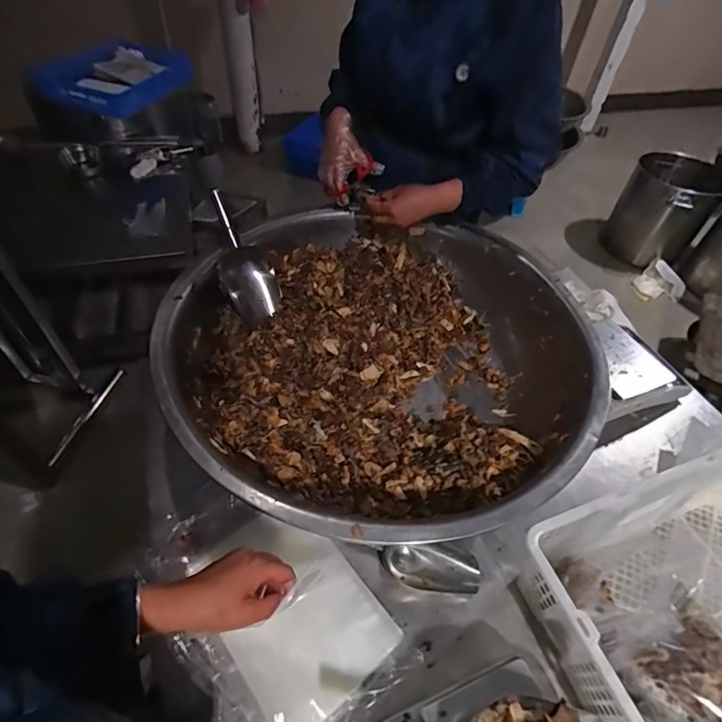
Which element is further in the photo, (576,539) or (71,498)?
(71,498)

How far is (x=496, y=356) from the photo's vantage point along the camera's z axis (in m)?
0.975

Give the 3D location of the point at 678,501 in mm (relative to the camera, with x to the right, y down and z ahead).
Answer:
(505, 223, 709)

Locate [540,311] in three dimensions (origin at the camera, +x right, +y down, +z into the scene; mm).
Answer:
(362, -99, 898)

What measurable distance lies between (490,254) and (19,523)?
1.726 m

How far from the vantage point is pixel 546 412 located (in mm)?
790

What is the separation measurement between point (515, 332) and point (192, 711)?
844 mm

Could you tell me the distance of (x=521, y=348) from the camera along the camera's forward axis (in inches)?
36.66

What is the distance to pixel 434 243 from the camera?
103.8cm

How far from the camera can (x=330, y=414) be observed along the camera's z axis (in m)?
0.849

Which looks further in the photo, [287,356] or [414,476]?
[287,356]

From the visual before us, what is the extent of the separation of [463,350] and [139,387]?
153.2 cm

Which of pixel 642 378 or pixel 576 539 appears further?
pixel 642 378

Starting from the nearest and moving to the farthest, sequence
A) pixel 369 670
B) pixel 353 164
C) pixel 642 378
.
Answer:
pixel 369 670
pixel 642 378
pixel 353 164

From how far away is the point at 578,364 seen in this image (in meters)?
0.770

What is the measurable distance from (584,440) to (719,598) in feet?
1.094

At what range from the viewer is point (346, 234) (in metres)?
1.034

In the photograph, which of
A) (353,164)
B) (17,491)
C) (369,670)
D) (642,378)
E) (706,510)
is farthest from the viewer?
(17,491)

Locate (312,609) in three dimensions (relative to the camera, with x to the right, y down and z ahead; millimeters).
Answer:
(-68, 349, 625)

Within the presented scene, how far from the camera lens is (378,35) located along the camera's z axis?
845 mm

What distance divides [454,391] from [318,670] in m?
0.537

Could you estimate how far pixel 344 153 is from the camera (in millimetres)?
960

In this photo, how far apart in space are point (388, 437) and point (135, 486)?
121.2 centimetres
